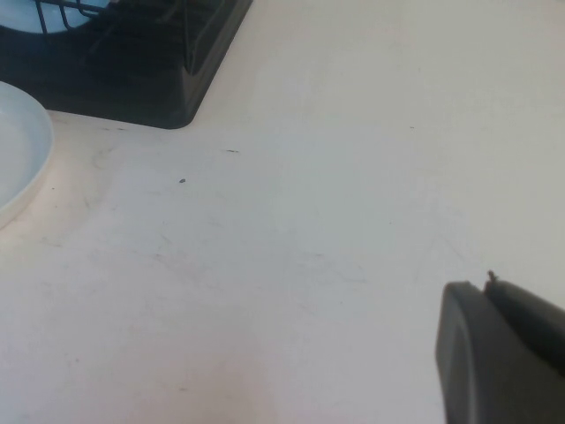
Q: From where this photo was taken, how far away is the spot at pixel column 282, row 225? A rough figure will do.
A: About 32 centimetres.
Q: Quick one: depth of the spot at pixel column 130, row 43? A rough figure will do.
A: About 39 centimetres.
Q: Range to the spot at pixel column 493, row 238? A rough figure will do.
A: About 33 centimetres.
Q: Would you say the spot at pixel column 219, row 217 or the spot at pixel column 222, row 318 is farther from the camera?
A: The spot at pixel column 219, row 217.
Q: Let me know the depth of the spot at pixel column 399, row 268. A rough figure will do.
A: About 30 centimetres.
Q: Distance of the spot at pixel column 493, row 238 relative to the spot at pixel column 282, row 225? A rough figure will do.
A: About 13 centimetres.
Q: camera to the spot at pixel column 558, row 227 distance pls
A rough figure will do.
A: About 34 centimetres.
